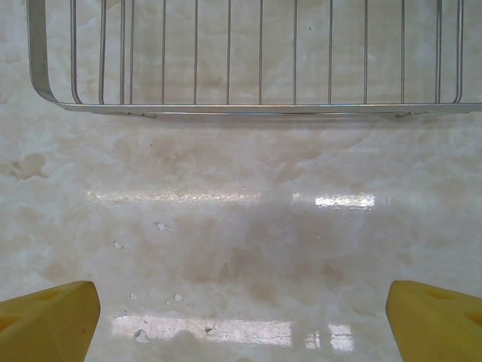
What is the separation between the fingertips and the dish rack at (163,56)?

27.3cm

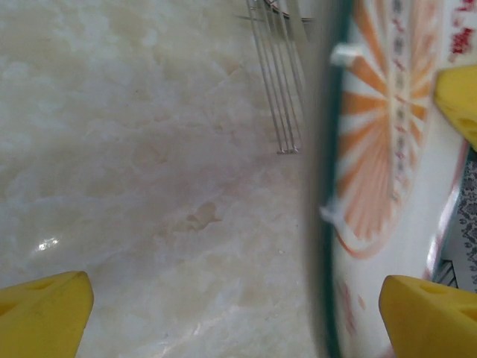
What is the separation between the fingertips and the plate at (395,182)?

9.4cm

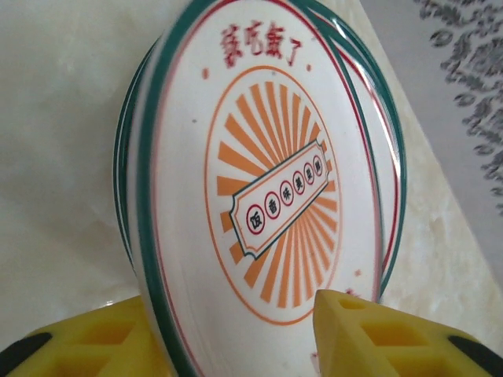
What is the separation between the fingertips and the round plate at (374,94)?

15.8cm

